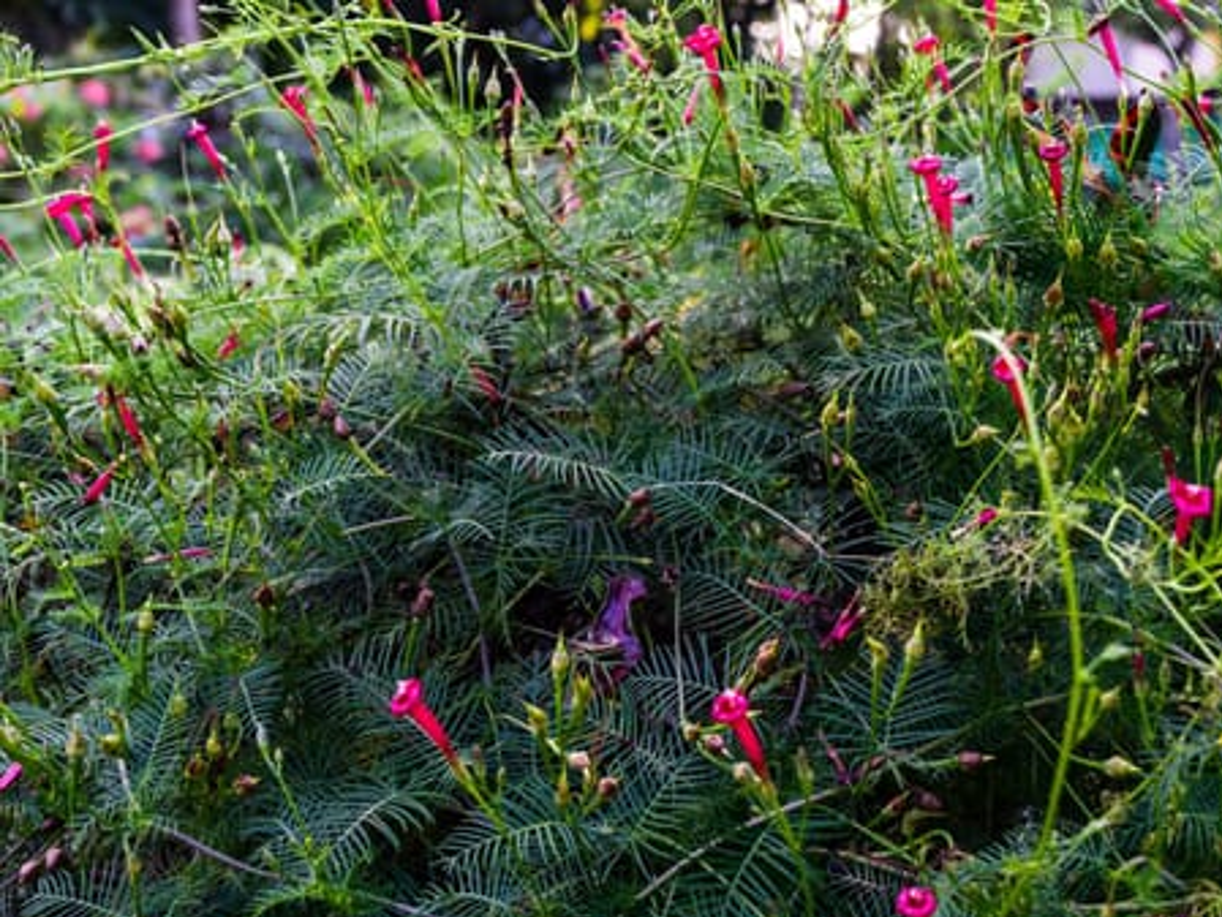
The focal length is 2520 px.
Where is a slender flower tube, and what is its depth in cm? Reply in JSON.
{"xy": [741, 727], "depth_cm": 79.8}
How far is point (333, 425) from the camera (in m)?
0.965
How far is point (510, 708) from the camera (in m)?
0.917
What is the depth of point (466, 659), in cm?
95.2
